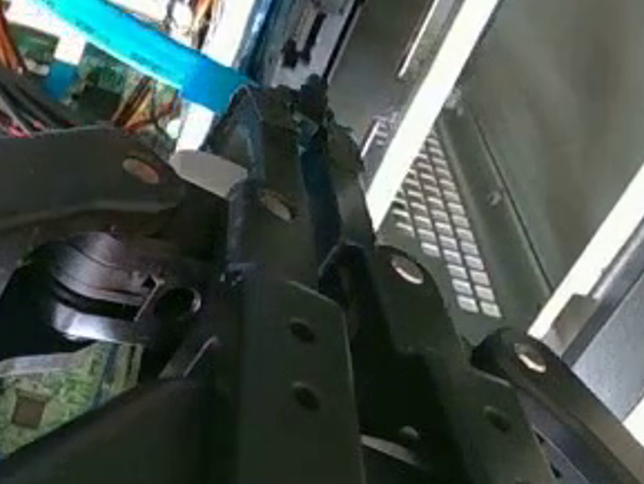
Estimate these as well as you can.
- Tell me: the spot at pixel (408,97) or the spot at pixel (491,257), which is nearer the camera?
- The spot at pixel (408,97).
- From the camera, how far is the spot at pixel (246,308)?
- Around 9.0 cm.
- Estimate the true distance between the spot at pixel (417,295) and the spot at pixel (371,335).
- Around 1.1 cm.
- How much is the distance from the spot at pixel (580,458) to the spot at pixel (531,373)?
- Around 1.3 cm.
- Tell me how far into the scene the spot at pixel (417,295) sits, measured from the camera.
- Around 12.1 cm.
